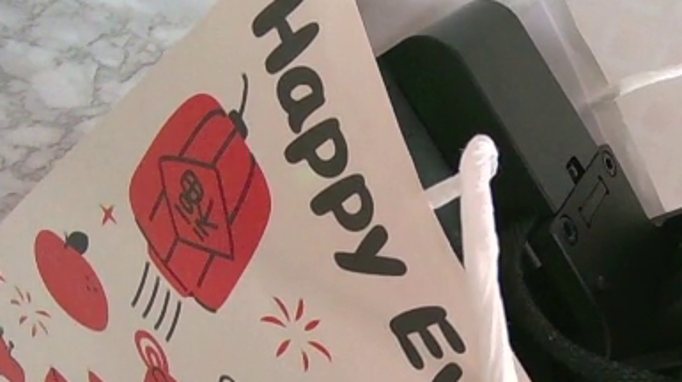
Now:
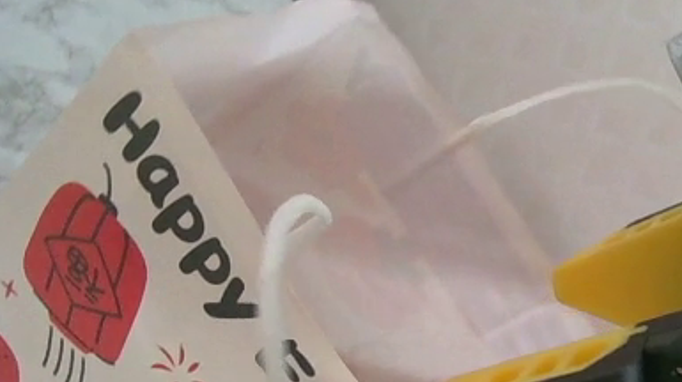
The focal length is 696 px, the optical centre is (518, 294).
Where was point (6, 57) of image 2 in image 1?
out of view
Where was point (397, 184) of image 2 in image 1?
hidden
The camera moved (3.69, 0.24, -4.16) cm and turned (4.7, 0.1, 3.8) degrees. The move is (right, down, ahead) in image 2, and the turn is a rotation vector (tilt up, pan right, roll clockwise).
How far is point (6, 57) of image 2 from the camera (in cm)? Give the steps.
Same point in image 1: out of view, so can't triangulate
Depth by eye ≈ 42.1 cm
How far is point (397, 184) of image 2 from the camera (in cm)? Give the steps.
Same point in image 1: hidden, so can't triangulate
Depth by eye ≈ 29.1 cm
